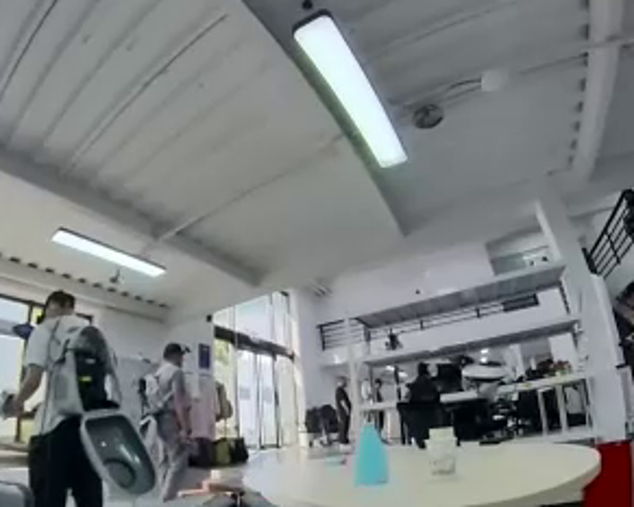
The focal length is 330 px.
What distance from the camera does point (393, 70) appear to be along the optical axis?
2.16 m

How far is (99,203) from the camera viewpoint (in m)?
2.52

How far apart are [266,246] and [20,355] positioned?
348.6 cm

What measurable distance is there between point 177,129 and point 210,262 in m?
1.75

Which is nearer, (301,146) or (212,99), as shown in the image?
(212,99)

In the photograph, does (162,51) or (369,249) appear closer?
(162,51)

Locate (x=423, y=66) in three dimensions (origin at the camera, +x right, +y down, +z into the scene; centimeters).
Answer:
(72.3, -123.1, 214.6)

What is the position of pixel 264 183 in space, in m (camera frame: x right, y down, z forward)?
(-0.445, -0.624, 2.943)

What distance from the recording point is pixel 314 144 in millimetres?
2634

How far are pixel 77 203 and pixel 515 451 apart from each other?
10.400 ft

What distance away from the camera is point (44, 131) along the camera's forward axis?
187.1 cm

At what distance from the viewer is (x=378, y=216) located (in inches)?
142.73

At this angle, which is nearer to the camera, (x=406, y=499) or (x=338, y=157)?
(x=406, y=499)

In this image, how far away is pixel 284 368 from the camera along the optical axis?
596.1 centimetres

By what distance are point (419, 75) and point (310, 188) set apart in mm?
1309

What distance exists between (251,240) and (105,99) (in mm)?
2155

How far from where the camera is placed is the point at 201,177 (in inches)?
106.75

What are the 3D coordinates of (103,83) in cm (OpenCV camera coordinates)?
(-125.3, -115.1, 176.6)

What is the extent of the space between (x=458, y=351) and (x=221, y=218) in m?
2.59

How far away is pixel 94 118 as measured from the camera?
1943mm

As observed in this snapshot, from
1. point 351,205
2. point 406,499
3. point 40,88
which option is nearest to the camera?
point 406,499

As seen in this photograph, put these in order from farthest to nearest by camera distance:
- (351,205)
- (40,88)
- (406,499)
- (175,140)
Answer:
(351,205)
(175,140)
(40,88)
(406,499)

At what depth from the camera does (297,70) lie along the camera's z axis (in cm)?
188.2
